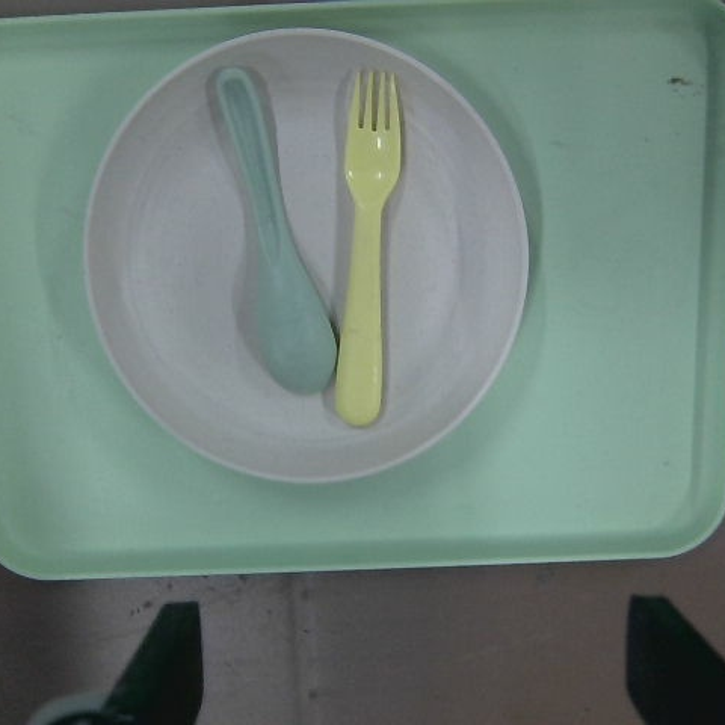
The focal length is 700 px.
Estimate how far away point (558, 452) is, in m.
0.351
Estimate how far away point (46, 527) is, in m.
0.356
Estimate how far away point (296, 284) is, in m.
0.329
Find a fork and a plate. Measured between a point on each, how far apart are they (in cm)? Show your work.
Fork: pixel (373, 142), depth ≈ 31.5 cm
Plate: pixel (171, 257), depth ≈ 33.1 cm
Difference in the image plane ≈ 10.7 cm
Depth difference = 33.1 - 31.5 = 1.6 cm
Total distance = sqrt(difference in the image plane^2 + depth difference^2) = sqrt(10.7^2 + 1.6^2) = 10.8 cm
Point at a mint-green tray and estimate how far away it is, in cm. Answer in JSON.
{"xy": [591, 453], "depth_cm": 35.2}
